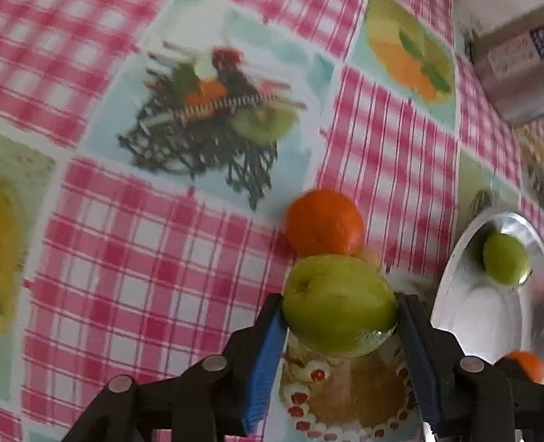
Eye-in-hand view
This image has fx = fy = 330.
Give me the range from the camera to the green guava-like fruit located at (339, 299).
10.2 cm
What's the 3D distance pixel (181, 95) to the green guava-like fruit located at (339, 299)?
12.2 cm
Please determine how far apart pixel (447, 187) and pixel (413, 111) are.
6.4 cm
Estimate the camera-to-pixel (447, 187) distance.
22.1 cm
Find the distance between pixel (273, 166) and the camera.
16.7 cm
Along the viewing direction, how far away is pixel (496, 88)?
26.8 cm
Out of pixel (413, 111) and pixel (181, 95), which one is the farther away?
pixel (413, 111)
